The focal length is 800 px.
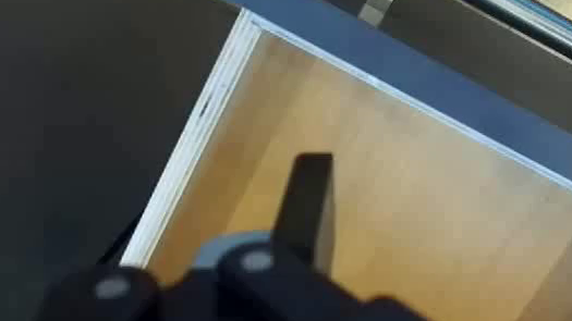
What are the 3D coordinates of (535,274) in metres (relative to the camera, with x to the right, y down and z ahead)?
(0.148, 0.068, 0.466)

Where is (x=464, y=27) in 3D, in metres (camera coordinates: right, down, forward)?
(0.086, -0.064, 0.376)

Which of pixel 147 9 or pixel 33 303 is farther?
pixel 147 9

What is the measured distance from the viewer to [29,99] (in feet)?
2.397

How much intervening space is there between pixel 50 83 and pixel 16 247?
25.9cm

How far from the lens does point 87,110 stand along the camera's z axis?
75.9 cm

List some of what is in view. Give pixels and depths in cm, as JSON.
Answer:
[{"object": "long silver metal bar handle", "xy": [566, 29], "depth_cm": 33.1}]

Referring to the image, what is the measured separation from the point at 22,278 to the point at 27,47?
353 mm

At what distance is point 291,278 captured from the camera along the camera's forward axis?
4.49 inches

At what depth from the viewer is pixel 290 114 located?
464mm

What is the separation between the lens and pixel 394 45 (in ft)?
1.058

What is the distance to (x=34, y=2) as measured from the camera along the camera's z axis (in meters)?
0.922

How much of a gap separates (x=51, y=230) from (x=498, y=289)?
308 mm

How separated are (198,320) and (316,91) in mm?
347

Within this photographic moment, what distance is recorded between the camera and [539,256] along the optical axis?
1.514ft

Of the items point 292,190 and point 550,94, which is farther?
point 550,94

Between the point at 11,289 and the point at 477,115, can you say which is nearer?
the point at 477,115

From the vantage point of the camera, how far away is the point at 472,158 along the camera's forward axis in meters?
0.450
